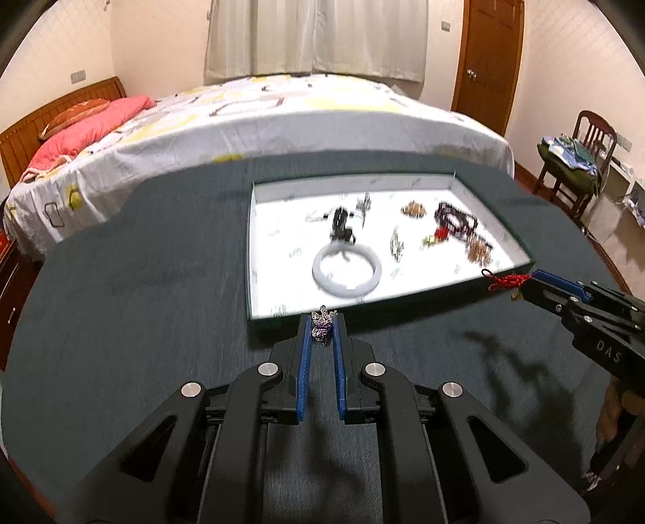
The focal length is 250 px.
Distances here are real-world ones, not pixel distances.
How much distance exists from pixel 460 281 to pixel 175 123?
0.78 meters

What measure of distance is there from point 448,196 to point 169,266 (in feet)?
1.39

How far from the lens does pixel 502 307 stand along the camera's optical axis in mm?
221

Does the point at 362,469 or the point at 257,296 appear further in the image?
the point at 257,296

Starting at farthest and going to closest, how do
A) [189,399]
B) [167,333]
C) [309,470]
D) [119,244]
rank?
[119,244]
[167,333]
[309,470]
[189,399]

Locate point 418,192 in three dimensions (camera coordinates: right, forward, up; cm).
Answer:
(15.3, 37.1, 10.9)

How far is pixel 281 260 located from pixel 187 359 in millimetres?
141

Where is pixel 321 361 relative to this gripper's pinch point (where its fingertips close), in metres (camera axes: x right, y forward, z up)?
(-0.001, 0.058, -0.047)

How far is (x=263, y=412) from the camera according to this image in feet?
0.20

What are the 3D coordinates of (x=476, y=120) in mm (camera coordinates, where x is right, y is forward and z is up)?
(1525, 1830, 1387)

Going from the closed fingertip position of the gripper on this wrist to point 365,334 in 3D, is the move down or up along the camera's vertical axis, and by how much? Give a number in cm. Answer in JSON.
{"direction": "down", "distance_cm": 2.9}

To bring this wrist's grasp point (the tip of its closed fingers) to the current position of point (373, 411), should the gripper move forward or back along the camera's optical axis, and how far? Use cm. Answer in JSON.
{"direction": "back", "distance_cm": 6.8}

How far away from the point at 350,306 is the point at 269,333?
7.2 cm

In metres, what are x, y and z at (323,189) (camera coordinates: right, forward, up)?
(0.000, 0.344, 0.101)

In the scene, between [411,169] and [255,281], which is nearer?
[255,281]

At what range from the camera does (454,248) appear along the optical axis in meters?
0.28

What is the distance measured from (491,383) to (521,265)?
0.14m

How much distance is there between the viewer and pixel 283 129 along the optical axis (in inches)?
19.86

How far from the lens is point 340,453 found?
0.14 metres

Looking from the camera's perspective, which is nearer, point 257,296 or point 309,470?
point 309,470

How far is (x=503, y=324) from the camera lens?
20.6 centimetres

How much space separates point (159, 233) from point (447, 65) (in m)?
2.40

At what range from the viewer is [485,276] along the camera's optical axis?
0.20 metres

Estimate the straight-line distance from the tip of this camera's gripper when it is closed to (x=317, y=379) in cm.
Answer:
7.5

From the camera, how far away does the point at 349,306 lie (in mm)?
185

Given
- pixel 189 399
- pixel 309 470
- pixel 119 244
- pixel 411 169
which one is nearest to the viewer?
pixel 189 399

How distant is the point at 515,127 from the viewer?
1783 mm
